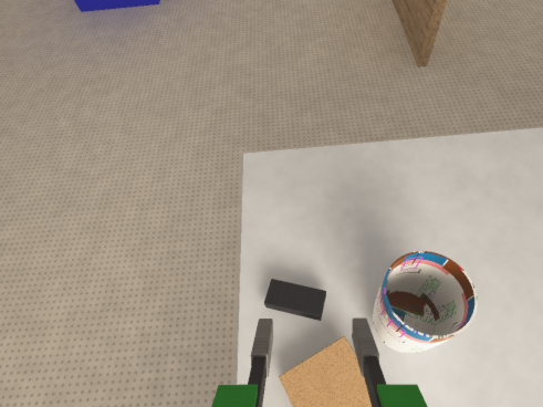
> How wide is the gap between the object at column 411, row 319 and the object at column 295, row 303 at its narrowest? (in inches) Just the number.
2
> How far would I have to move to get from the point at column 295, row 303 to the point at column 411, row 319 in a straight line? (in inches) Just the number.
5
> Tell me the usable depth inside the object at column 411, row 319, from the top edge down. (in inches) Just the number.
4
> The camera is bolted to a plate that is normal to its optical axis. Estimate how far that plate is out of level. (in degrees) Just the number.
34
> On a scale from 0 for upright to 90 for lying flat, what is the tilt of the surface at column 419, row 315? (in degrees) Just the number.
90
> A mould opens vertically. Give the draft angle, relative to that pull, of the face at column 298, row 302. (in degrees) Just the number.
90
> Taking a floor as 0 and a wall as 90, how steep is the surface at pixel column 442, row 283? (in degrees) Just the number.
89
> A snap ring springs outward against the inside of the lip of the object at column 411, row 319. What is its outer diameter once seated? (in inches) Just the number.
3
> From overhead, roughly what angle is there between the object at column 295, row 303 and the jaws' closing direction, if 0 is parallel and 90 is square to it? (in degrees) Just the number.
14
